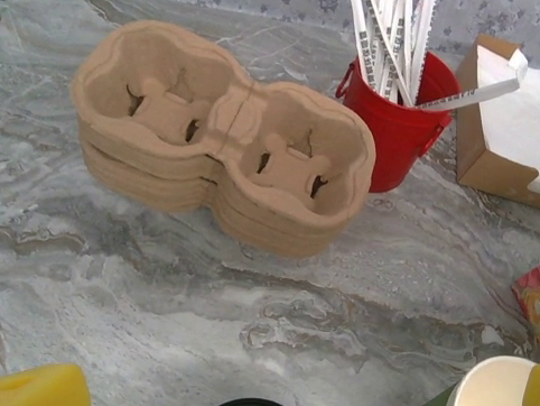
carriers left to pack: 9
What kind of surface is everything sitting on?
It's a grey marble-patterned surface.

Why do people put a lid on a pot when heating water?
It traps heat and steam, so the water boils faster.

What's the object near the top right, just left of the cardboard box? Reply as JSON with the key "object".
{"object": "red bucket"}

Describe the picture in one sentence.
A stack of brown moulded cup carriers sits on a marbled countertop beside a red pail of white paper-wrapped sticks and an open cardboard box, with a few other items partly in view at the edges.

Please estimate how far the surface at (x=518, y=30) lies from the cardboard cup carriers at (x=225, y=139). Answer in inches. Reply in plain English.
They're about 20.6 in apart.

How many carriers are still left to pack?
9 carriers

